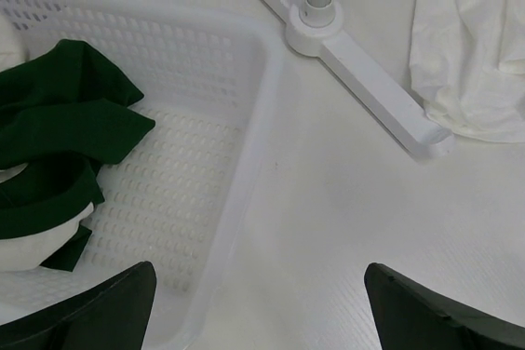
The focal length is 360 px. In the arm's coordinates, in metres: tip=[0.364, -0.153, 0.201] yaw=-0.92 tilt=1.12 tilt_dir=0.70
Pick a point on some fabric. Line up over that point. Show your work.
Fabric: at (488, 58)
Spot straight below the gripper: (282, 299)
Gap right in the picture ≈ 0.206 m
Gap up in the picture ≈ 0.239 m
Picture right, in the arm's axes = (cos(yaw), sin(yaw)) = (cos(-0.92), sin(-0.92)) = (0.606, -0.796)
Picture up, in the arm's axes = (-sin(yaw), cos(yaw)) = (0.796, 0.606)
Move = gap right × picture right + gap up × picture up = 0.206 × (0.606, -0.796) + 0.239 × (0.796, 0.606) = (0.315, -0.019) m
Goal = tip + move = (0.364, -0.153) + (0.315, -0.019) = (0.679, -0.172) m
Distance to move = √(0.315² + (-0.019)²) = 0.316 m
Lined up before moving (within 0.02 m)? 0.316 ≥ 0.02, so no
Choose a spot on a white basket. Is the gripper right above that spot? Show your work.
White basket: at (205, 65)
Spot straight below the gripper: (282, 299)
Gap right in the picture ≈ -0.067 m
Gap up in the picture ≈ 0.199 m
Picture right, in the arm's axes = (cos(yaw), sin(yaw)) = (cos(-0.92), sin(-0.92)) = (0.606, -0.796)
Picture up, in the arm's axes = (-sin(yaw), cos(yaw)) = (0.796, 0.606)
Move = gap right × picture right + gap up × picture up = -0.067 × (0.606, -0.796) + 0.199 × (0.796, 0.606) = (0.118, 0.174) m
Goal = tip + move = (0.364, -0.153) + (0.118, 0.174) = (0.482, 0.021) m
Distance to move = √(0.118² + 0.174²) = 0.210 m
Lined up (within 0.02 m)? 0.210 ≥ 0.02, so no
